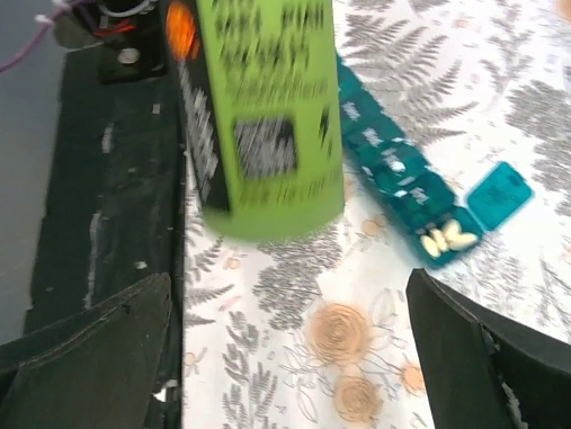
the spot at <53, 211> to the spot at <67, 412> straight line (mm) = 340
the spot at <211, 372> to the spot at <105, 197> straight line (mm) = 176
the spot at <72, 265> to the spot at <215, 96> straight line (mm) = 290
the spot at <53, 211> depth value (mm) = 380
farther from viewpoint the spot at <67, 412> vs the spot at <105, 197> = spot at <105, 197>
more distant of the spot at <211, 372> / the spot at <215, 96> = spot at <211, 372>
